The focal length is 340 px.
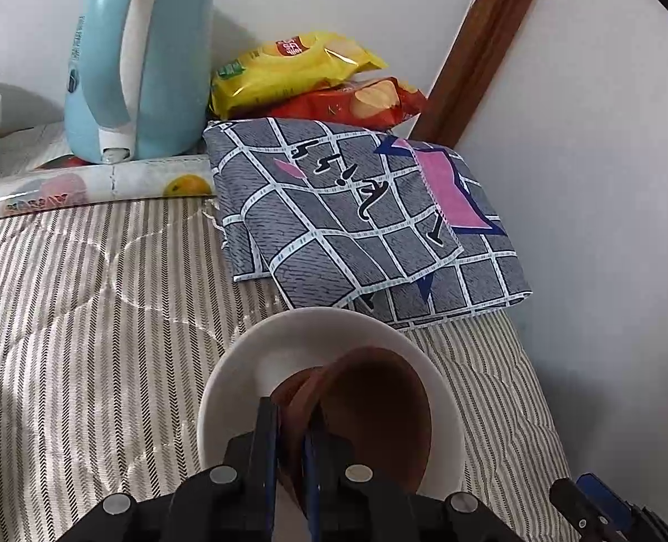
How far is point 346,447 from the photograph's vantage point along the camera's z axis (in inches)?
3.29

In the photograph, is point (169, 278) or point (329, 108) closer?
point (169, 278)

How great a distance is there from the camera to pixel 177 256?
0.223 m

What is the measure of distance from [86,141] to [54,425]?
9.17 inches

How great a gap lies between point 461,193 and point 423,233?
0.073 m

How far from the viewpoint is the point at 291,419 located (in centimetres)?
9.9

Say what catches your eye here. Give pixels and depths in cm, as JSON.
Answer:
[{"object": "small brown saucer", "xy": [382, 418], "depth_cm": 12.7}, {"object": "folded grey checked cloth", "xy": [360, 223], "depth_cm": 25.0}, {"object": "white bowl", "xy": [237, 379], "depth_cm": 13.1}, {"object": "light blue kettle", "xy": [137, 57], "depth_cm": 19.1}]

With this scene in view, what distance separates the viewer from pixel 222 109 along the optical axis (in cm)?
30.1

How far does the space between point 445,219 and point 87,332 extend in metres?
0.286

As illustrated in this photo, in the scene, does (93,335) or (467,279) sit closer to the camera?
(93,335)

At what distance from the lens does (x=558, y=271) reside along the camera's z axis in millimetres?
375

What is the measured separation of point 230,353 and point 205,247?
0.130 metres

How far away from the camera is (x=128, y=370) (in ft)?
0.528

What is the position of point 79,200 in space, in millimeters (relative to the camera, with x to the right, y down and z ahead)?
(-194, -64, 211)

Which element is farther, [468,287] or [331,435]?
[468,287]

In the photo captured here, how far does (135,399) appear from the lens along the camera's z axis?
152 millimetres

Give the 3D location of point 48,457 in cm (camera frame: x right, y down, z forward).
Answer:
(-14.5, 9.2, 10.9)

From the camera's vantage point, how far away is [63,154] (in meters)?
0.256
